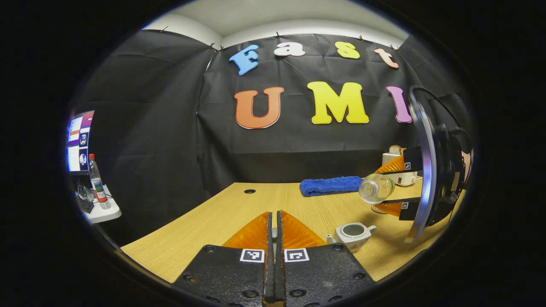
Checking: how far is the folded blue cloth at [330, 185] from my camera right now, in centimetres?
51.4 centimetres
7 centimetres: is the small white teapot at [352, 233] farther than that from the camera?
Yep
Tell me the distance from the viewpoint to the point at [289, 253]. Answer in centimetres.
6.3 centimetres
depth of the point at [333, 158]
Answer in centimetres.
64.5 centimetres
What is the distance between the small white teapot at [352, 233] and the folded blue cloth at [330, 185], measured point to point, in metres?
0.371 metres
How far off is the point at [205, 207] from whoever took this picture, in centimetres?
37.7 centimetres
